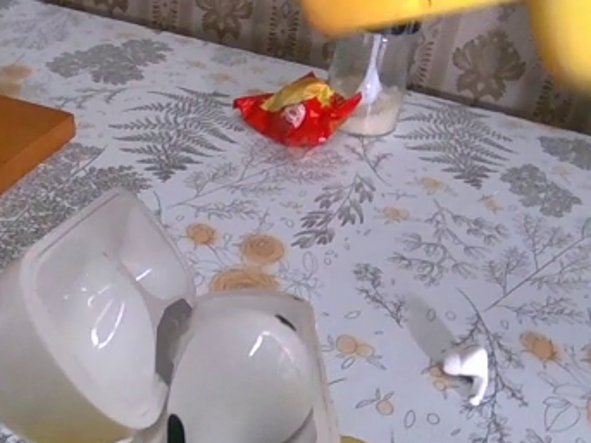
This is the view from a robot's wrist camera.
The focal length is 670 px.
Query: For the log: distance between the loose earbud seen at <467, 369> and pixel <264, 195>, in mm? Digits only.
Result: 184
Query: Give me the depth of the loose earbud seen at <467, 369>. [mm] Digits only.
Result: 340
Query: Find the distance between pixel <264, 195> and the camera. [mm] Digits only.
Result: 460
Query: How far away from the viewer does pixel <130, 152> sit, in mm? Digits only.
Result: 483
